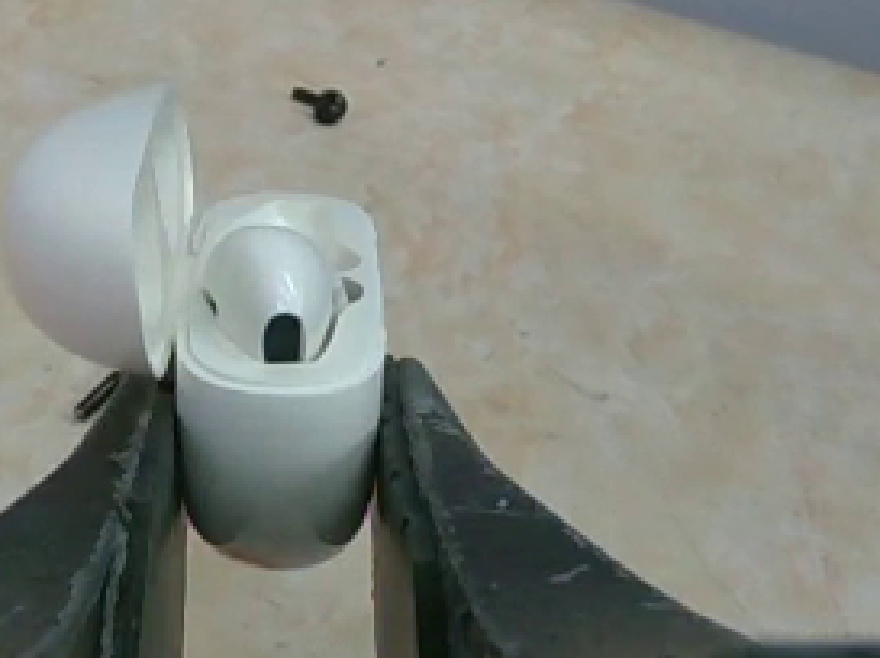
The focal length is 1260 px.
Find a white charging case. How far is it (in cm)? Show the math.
Position in the image: (107, 240)
Edge pixels: (79, 115), (373, 486)
Size in pixels = √((373 − 79)² + (486 − 115)²) = 473 px
Actual size ≈ 4.6 cm
Depth = focal length × actual size / size in pixels = 1260 × 4.6 / 473 = 12.3 cm
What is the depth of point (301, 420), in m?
0.114
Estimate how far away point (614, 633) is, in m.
0.073
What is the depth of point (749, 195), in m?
0.575
